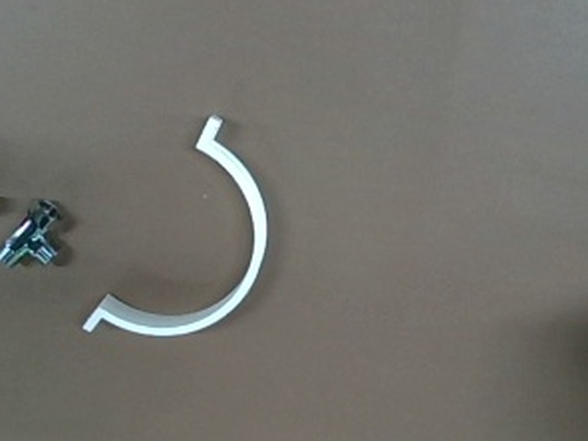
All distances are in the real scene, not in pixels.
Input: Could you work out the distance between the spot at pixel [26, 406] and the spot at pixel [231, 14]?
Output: 35.9 cm.
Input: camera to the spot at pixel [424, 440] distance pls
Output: 63.0 cm.
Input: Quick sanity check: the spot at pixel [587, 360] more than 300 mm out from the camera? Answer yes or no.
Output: Yes.
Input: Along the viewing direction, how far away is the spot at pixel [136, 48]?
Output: 57.2 cm.
